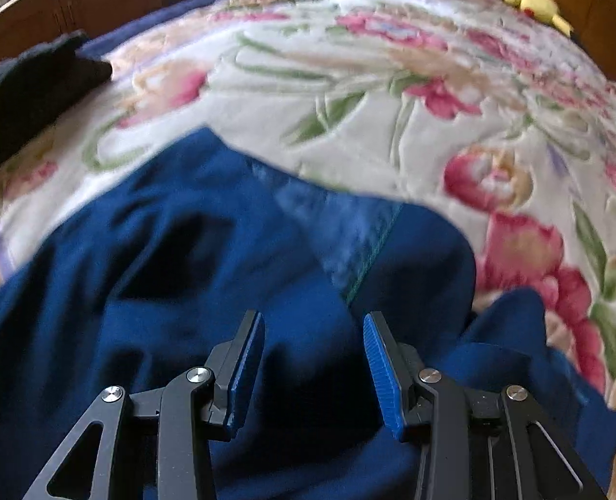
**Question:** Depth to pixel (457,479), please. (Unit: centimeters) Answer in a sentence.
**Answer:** The distance between the lens and pixel (457,479) is 4.0 cm.

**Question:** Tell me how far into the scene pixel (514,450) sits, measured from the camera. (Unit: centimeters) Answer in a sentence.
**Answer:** Looking through the camera, pixel (514,450) is about 4.4 cm away.

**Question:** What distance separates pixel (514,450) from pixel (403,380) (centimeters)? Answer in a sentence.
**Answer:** The distance of pixel (514,450) from pixel (403,380) is about 3.9 cm.

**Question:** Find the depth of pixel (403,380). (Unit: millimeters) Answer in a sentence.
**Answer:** Looking through the camera, pixel (403,380) is about 76 mm away.

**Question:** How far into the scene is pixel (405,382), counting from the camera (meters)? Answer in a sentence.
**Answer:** Pixel (405,382) is at a depth of 0.075 m.

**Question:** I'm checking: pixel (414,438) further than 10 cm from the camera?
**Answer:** no

